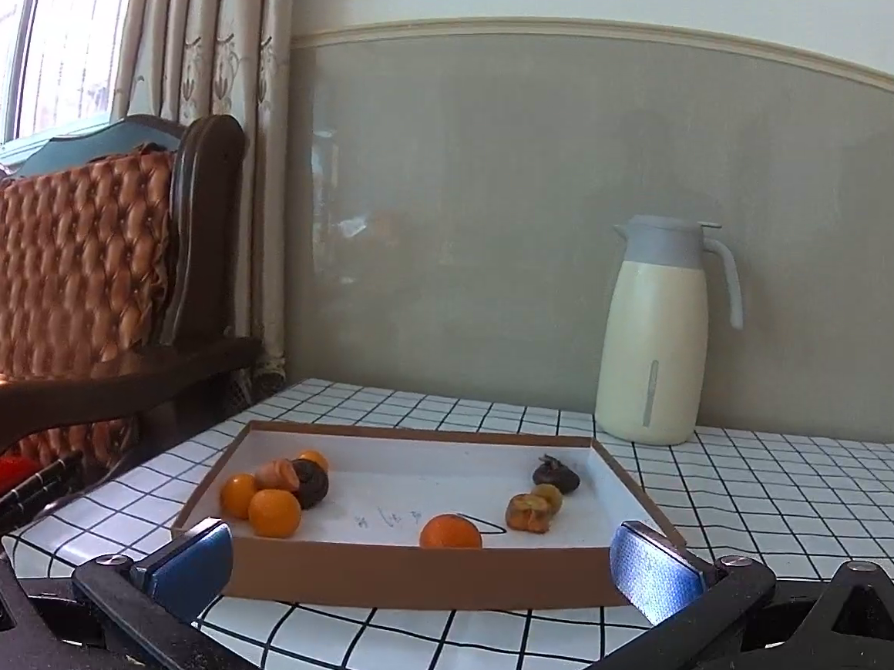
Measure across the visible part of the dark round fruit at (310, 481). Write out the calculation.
Real size ≈ 3.9 cm
Edges: (309, 459), (312, 506)
Size in the image = √((312 - 309)² + (506 - 459)²) = 47 px
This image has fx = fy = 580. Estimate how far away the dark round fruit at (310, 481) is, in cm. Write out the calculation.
Distance = focal length × real size / size in the image = 580 × 3.9 / 47 = 48.1 cm
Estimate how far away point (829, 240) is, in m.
0.666
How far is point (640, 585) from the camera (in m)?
0.119
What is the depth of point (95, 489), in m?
0.457
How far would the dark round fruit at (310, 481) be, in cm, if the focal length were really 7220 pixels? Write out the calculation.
Distance = focal length × real size / size in the image = 7220 × 3.9 / 47 = 599.1 cm
